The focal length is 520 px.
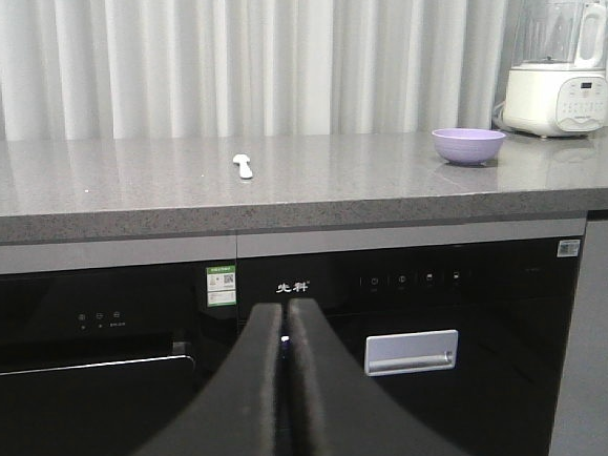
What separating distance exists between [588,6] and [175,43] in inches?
38.93

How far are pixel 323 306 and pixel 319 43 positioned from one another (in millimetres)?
761

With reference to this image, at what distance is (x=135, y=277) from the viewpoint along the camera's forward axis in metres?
0.757

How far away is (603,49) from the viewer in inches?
50.52

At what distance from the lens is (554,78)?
125.5cm

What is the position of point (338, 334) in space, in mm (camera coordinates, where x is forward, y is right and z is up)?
(862, 56, -174)

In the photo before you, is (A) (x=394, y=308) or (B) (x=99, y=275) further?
(A) (x=394, y=308)

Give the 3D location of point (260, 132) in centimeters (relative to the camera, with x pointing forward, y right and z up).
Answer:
(137.2, -11.4, 25.3)

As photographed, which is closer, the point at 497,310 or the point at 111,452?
the point at 111,452

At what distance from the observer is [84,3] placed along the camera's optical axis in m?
1.215

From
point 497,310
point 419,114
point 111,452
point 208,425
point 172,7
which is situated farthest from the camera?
point 419,114

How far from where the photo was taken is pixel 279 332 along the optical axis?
10.1 cm

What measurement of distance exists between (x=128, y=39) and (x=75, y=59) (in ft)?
0.450

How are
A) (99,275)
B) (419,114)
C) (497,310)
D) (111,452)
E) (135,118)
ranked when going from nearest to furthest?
(99,275)
(111,452)
(497,310)
(135,118)
(419,114)

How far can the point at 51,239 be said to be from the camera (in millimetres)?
707

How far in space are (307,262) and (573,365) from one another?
0.545 m

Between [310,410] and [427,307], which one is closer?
[310,410]

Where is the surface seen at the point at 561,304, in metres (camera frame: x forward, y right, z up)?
(0.933, 0.443, -0.130)

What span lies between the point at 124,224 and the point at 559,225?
0.684 metres

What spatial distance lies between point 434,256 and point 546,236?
7.64 inches

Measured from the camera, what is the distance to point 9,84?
47.76 inches

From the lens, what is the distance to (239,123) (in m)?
1.359

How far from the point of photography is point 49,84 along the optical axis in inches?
49.62
